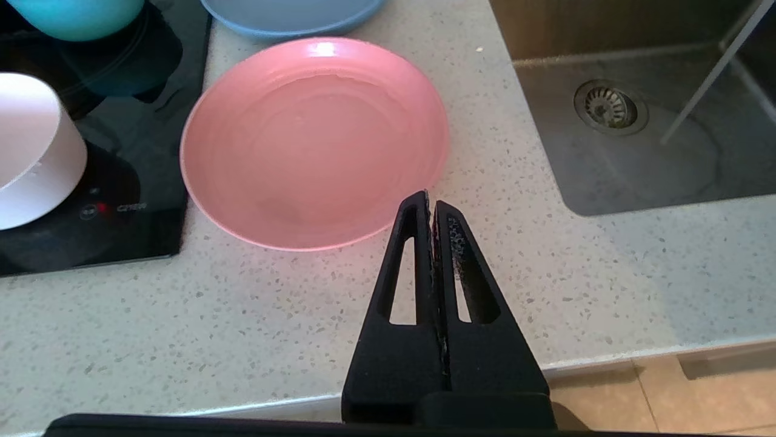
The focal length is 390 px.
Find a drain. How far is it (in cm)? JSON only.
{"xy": [615, 114], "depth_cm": 61.4}
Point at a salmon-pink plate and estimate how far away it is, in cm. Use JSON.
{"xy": [316, 141], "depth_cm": 33.8}
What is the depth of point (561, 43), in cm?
67.1
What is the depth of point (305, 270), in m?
0.289
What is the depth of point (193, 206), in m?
0.313
